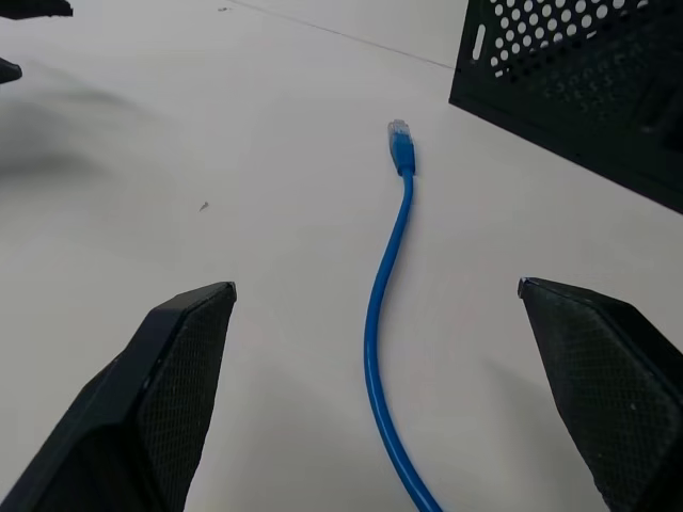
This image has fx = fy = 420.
**Question:** How far back from the lens is the surface at (183,494)?
1) 0.133 metres
2) 0.250 metres
3) 0.071 metres
4) 0.468 metres
**Answer:** 3) 0.071 metres

**Question:** Which has more distance from the camera: the surface at (315,43) or the surface at (619,379)?
1) the surface at (315,43)
2) the surface at (619,379)
**Answer:** 1) the surface at (315,43)

**Question:** Tell me the distance from the camera to the surface at (414,299).
1) 0.162 metres
2) 0.096 metres
3) 0.034 metres
4) 0.057 metres
**Answer:** 1) 0.162 metres

**Question:** Checking: how far is the surface at (533,63) from my camera right now?
1) 0.223 metres
2) 0.103 metres
3) 0.152 metres
4) 0.329 metres
**Answer:** 1) 0.223 metres

**Question:** Which one's nearer, the surface at (172,347) or the surface at (608,48)?
1) the surface at (172,347)
2) the surface at (608,48)
**Answer:** 1) the surface at (172,347)

**Question:** Roughly how far is the surface at (183,494) from the surface at (315,43) in the actual scene?
1) 0.076 metres
2) 0.127 metres
3) 0.212 metres
4) 0.354 metres
**Answer:** 4) 0.354 metres

